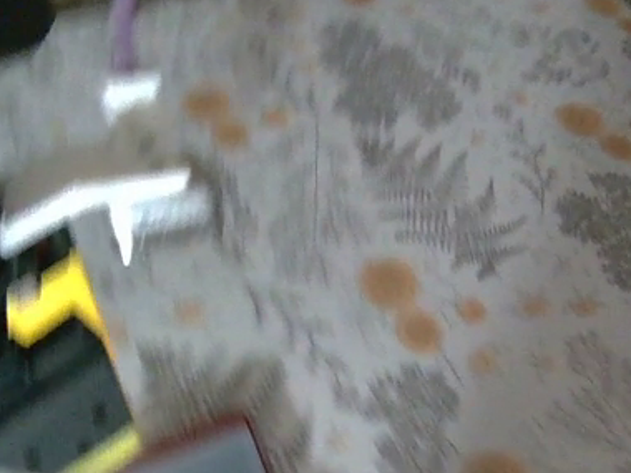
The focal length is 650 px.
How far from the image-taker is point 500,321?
41.3cm

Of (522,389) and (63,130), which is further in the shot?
(63,130)

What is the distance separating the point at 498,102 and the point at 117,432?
0.424 meters

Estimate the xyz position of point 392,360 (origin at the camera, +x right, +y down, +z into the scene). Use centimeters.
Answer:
(4.8, 7.7, 39.3)

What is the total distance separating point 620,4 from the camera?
0.644 m

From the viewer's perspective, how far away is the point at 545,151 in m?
0.511

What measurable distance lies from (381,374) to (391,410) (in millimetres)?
24

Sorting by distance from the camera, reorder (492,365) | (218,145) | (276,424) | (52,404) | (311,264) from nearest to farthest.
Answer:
1. (52,404)
2. (276,424)
3. (492,365)
4. (311,264)
5. (218,145)

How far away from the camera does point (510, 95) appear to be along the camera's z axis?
0.551 meters

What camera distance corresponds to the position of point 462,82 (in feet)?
1.837

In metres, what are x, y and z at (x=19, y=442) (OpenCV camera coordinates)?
(-0.102, 0.071, 0.224)

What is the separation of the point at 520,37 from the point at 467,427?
15.40 inches

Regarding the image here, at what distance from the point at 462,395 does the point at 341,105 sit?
26.4cm

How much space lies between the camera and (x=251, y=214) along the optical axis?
463 millimetres

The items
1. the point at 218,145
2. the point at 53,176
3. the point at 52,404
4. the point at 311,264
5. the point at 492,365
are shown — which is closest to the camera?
the point at 52,404

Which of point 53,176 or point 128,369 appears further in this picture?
point 128,369

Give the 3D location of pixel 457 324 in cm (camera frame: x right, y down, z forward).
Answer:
(9.2, 5.7, 41.0)

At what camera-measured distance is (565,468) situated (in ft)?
1.152

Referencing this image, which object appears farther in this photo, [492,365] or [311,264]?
[311,264]

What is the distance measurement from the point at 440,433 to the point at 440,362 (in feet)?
0.154

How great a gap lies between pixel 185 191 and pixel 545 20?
491 mm

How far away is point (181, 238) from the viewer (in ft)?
1.473

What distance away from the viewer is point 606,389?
1.255 feet
